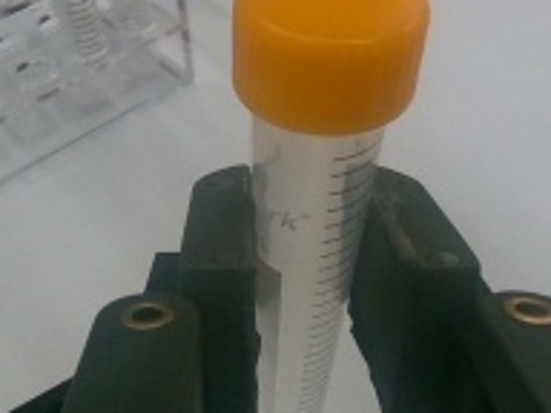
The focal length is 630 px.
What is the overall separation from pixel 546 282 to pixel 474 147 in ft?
0.220

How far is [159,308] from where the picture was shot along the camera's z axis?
0.073 metres

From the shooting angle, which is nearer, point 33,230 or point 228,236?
point 228,236

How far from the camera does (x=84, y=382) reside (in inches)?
2.38

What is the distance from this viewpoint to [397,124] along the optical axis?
26.6cm

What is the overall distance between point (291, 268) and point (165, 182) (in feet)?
0.549

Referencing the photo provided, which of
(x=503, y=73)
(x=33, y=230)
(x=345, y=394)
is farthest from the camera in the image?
(x=503, y=73)

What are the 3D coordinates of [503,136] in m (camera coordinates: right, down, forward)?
(0.093, -0.029, 0.260)

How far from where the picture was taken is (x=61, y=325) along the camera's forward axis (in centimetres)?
20.4

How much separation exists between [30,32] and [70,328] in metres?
0.109

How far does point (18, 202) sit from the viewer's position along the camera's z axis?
241 mm

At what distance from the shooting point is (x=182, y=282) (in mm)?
76

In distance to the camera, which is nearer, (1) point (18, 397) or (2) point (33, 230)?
(1) point (18, 397)

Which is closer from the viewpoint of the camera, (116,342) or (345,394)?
(116,342)

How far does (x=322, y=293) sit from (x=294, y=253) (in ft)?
0.036

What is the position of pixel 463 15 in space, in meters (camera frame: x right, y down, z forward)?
(0.094, -0.095, 0.317)

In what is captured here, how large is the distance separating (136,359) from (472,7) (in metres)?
0.306

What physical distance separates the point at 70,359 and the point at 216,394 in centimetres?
13.4

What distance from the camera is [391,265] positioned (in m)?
0.080

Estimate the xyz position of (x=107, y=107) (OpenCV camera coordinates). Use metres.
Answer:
(-0.074, -0.043, 0.274)

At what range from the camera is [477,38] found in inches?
12.01

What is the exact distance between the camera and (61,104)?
25.5 cm

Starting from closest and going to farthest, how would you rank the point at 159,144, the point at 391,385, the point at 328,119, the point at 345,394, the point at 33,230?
the point at 328,119
the point at 391,385
the point at 345,394
the point at 33,230
the point at 159,144
